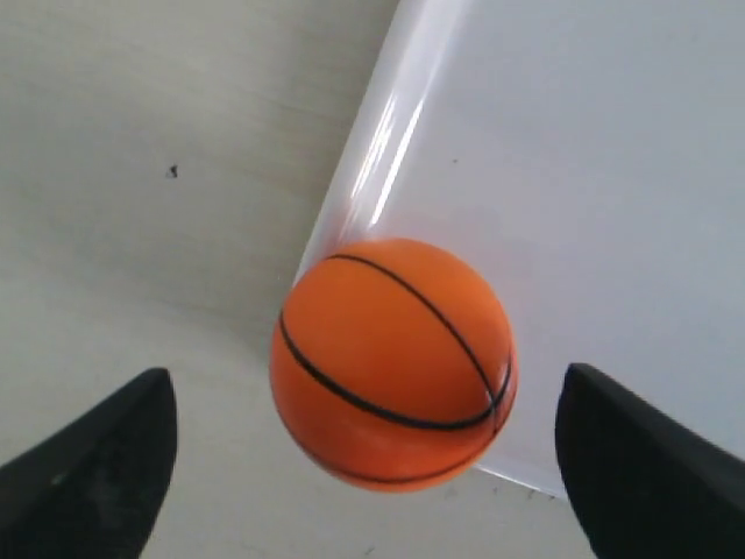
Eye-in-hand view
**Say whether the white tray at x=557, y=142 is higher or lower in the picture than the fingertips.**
The white tray at x=557, y=142 is higher in the picture.

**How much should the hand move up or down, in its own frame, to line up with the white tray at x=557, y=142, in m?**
Go 0.046 metres up.

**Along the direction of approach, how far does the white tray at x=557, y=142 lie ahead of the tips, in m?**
The white tray at x=557, y=142 is 0.059 metres ahead.

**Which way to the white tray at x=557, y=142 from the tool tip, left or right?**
I'd say right.

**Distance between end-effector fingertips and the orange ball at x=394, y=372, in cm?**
roughly 1.1 centimetres

